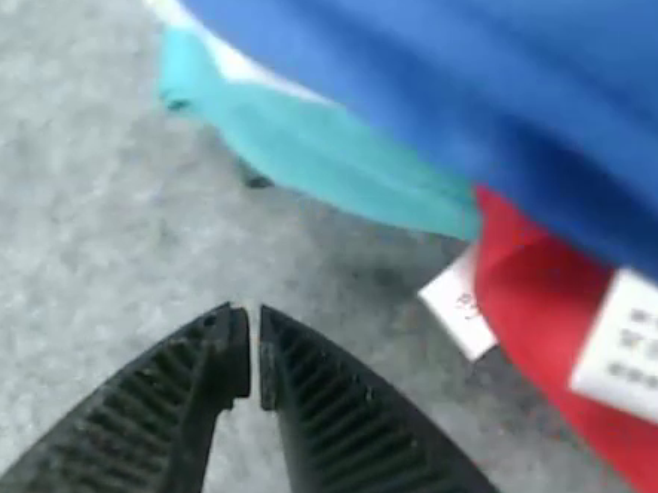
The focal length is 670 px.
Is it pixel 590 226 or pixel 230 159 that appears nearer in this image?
pixel 590 226

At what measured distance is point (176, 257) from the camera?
0.150m

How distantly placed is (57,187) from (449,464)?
103 millimetres

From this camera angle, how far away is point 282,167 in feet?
0.422

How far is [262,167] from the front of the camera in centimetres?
12.9

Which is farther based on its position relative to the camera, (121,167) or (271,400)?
(121,167)

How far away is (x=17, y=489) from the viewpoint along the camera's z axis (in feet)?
0.275

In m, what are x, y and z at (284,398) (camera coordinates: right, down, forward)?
(-0.007, 0.025, 0.109)

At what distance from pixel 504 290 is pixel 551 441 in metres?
0.081

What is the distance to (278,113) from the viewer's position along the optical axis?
4.68 inches

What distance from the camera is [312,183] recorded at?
0.130 metres

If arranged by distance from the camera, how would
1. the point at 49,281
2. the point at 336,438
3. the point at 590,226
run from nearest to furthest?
the point at 590,226, the point at 336,438, the point at 49,281

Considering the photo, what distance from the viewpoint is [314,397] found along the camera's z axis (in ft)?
0.355

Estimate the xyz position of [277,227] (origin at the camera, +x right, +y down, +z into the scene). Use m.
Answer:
(-0.012, -0.004, 0.155)

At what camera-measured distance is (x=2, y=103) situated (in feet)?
0.486

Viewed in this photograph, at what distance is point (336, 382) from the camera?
110 millimetres

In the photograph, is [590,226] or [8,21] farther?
[8,21]

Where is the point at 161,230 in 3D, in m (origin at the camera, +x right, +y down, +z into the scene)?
(-0.038, -0.004, 0.150)

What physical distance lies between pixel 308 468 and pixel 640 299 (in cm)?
4.8

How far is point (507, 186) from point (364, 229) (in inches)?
3.23

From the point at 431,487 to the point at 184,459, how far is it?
35mm

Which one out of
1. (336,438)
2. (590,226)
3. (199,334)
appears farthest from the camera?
(199,334)
